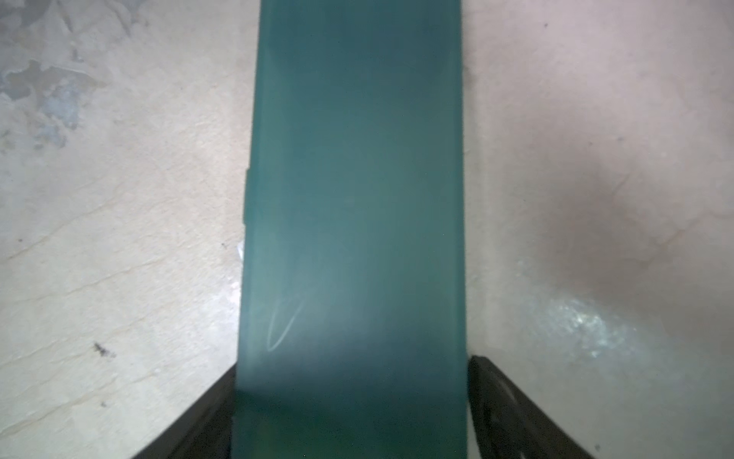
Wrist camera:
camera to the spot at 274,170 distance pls 0.105 m
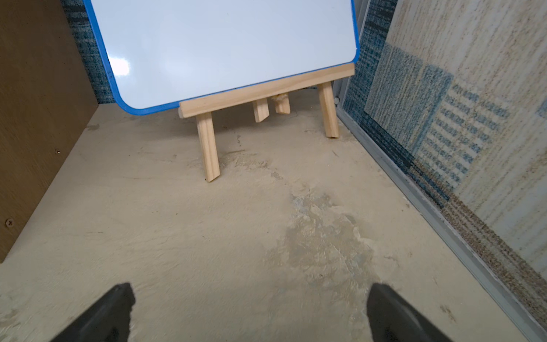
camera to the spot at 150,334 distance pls 0.170 m
